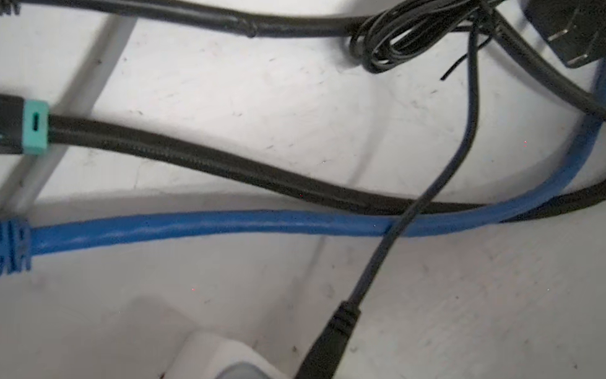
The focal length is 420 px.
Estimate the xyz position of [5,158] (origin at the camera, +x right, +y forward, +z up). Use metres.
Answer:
(-0.073, 0.089, 0.007)

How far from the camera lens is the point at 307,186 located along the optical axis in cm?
12.8

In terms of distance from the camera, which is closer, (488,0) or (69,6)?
(69,6)

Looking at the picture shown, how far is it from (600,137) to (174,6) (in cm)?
20.0

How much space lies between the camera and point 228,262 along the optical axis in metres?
0.117

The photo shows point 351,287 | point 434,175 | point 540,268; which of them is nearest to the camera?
point 351,287

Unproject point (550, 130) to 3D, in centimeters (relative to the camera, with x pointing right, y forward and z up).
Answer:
(9.9, 20.7, 2.3)

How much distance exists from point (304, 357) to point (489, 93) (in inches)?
4.95

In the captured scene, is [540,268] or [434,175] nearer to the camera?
[434,175]

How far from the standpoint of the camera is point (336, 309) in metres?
0.134

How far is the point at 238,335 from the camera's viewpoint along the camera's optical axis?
11.6 centimetres

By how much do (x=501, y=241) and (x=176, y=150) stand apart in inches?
5.12

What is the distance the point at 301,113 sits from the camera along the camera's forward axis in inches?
5.47

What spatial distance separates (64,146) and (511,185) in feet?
0.542

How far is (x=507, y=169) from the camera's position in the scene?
7.37 inches

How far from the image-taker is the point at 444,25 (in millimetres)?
160

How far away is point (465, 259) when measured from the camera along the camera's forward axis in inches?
6.58

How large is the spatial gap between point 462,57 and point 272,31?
3.42 inches

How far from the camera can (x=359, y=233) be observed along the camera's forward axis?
0.428ft

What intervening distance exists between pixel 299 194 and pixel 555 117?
13.7 cm

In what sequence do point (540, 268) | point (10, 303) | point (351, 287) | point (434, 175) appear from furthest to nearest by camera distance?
point (540, 268) → point (434, 175) → point (351, 287) → point (10, 303)

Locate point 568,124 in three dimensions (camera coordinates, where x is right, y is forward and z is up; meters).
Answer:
(0.109, 0.215, 0.026)

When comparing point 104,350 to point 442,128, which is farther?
point 442,128
